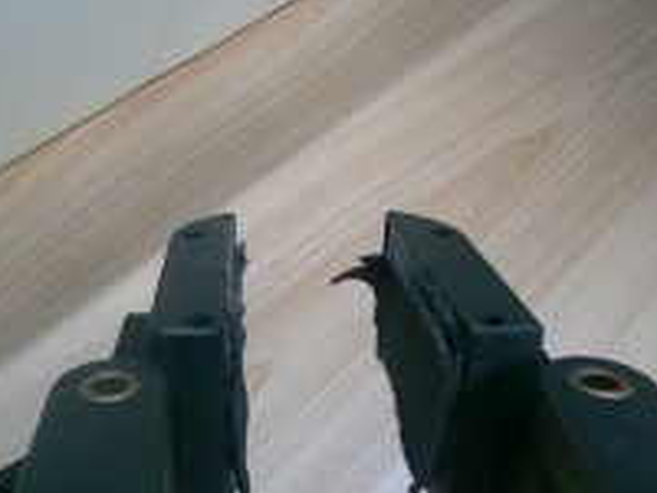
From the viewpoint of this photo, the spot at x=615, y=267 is 25.0cm away.
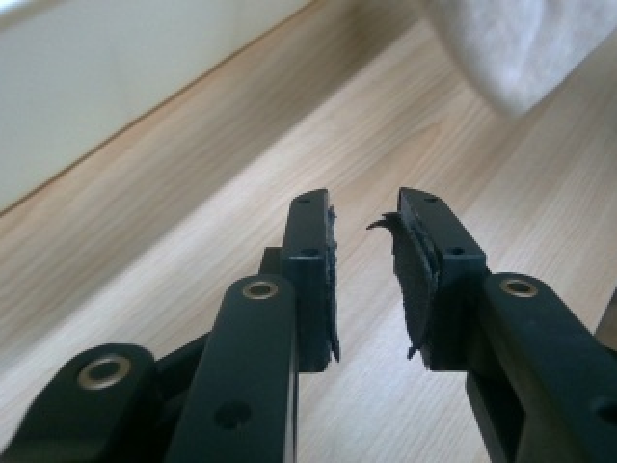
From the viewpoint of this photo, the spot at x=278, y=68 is 20.2cm away.
